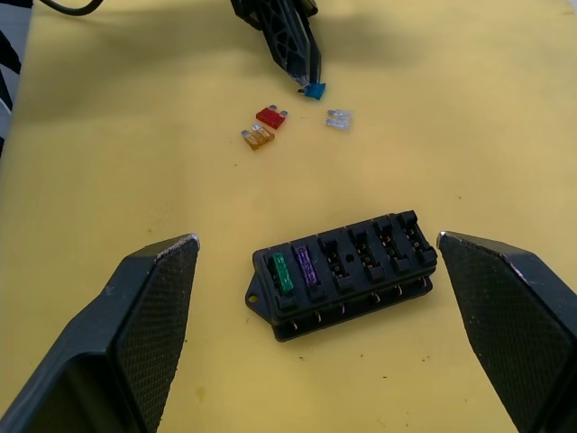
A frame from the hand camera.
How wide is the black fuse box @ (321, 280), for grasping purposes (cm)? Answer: 4.7 cm.
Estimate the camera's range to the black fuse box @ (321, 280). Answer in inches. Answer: 6.9 in.
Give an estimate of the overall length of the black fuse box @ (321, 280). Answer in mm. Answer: 102 mm.
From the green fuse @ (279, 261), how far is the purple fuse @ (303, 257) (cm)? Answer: 1.2 cm.
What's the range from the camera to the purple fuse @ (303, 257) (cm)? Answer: 17.5 cm.
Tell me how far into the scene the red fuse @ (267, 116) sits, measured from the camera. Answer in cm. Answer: 25.0 cm.
